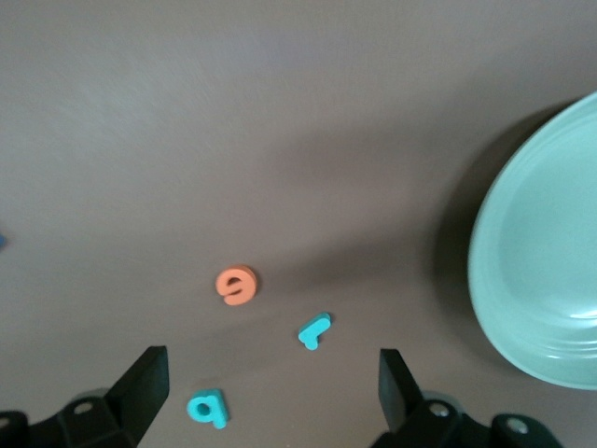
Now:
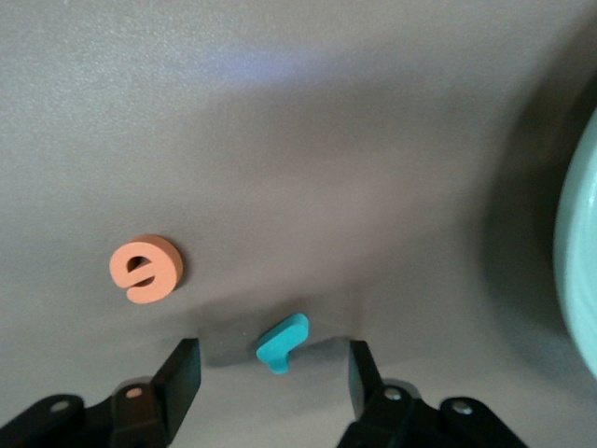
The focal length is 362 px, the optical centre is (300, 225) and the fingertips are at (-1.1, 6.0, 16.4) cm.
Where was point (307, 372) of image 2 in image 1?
[328, 349]
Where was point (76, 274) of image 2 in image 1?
[193, 288]
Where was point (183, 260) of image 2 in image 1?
[258, 280]
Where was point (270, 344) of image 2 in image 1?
[307, 331]
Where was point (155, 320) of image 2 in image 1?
[239, 315]
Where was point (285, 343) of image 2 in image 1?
[316, 330]
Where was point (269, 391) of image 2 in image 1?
[304, 362]
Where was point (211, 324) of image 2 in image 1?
[272, 317]
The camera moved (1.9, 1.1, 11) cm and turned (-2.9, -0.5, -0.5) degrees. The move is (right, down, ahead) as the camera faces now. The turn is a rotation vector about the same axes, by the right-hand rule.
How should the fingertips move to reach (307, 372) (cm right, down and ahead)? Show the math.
Same point in image 1: (328, 349)
Lens distortion: small
Corrected for the turn = (328, 349) rotated by (2.9, 0.5, 0.5) degrees = (330, 329)
Shift in y = 329 - 372 = -43 px
Pixels from centre = 329 - 225 = 104 px
Depth = (focal length * move down - pixels from centre * move ahead) / shift = (362 * 1.1 - 104 * 11) / (-43) = (398.2 - 1144) / (-43) = -745.8 / (-43) = 17.3 cm
Right of the camera = (x - centre x) * depth / focal length = (307 - 300) * 17.3 / 362 = 0.3 cm
Down from the camera = (y - centre y) * depth / focal length = (372 - 225) * 17.3 / 362 = 7.0 cm
From the fingertips = (right, down, depth) - fingertips = (0.3, 7.0, 17.3) - (-1.1, 6.0, 16.4) = (1.4, 1.0, 0.9) cm
Between the fingers? maybe
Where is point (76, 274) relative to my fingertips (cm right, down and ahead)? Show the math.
Same point in image 1: (193, 288)
Lens distortion: small
Corrected for the turn = (193, 288) rotated by (2.9, 0.5, 0.5) degrees = (197, 268)
Shift in x = 197 - 76 = 121 px
Pixels from centre = 197 - 300 = -103 px
Depth = (focal length * move right - pixels from centre * move ahead) / shift = (362 * 1.9 - (-103) * 11) / 121 = (687.8 - (-1133)) / 121 = 1820.8 / 121 = 15.0 cm
Right of the camera = (x - centre x) * depth / focal length = (76 - 300) * 15.0 / 362 = -9.3 cm
Down from the camera = (y - centre y) * depth / focal length = (274 - 225) * 15.0 / 362 = 2.0 cm
From the fingertips = (right, down, depth) - fingertips = (-9.3, 2.0, 15.0) - (-1.1, 6.0, 16.4) = (-8.2, -4.0, -1.4) cm
Between the fingers? no
